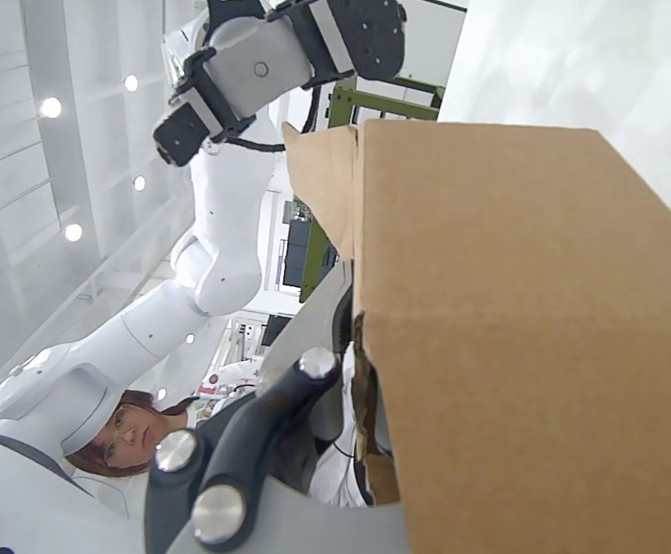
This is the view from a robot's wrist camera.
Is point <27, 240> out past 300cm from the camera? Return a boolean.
True

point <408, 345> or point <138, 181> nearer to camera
Point <408, 345>

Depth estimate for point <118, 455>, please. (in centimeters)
Approx. 86.0cm

